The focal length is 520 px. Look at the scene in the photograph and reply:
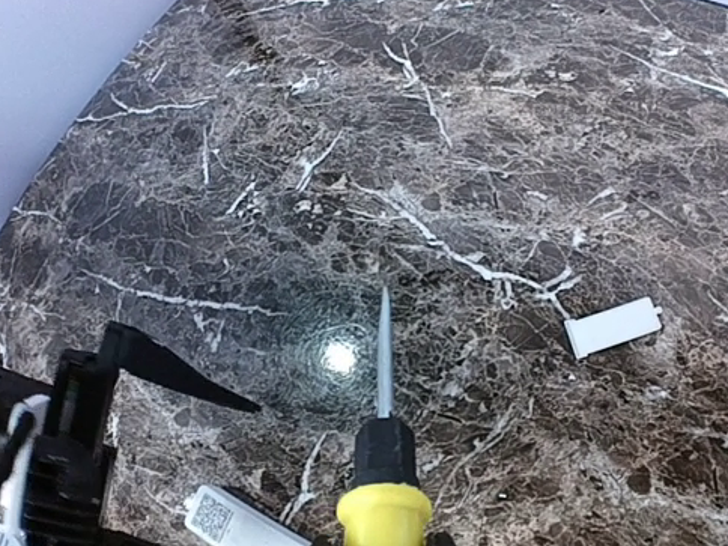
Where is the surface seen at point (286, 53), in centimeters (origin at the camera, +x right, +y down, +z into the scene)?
(-8.9, -25.1, 55.1)

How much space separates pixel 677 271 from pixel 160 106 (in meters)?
0.590

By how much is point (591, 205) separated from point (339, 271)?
0.196m

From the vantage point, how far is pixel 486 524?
279 millimetres

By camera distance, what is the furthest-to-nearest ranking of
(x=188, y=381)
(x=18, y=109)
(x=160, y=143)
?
1. (x=18, y=109)
2. (x=160, y=143)
3. (x=188, y=381)

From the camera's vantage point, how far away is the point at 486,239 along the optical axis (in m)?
0.364

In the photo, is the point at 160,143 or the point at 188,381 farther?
the point at 160,143

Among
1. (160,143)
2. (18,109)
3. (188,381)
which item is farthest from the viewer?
(18,109)

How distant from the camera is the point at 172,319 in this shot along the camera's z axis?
0.430 meters

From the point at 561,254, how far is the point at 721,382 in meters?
0.140

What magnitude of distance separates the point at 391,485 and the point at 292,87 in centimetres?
49.0

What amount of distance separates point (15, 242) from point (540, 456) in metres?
0.675

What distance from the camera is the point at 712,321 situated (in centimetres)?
28.3

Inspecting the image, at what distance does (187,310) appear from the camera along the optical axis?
42.8 cm

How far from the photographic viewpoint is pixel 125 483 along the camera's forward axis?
0.373 meters

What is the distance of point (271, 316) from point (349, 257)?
76 mm

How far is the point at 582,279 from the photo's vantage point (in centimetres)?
32.7

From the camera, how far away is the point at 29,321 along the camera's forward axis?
50.9 cm

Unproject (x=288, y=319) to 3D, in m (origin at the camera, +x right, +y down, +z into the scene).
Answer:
(-0.058, 0.035, 0.390)

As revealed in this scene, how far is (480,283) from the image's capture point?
35.1 centimetres

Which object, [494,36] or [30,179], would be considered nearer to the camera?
[494,36]

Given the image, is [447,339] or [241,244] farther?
[241,244]

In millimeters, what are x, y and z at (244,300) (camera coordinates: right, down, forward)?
(-97, 22, 411)
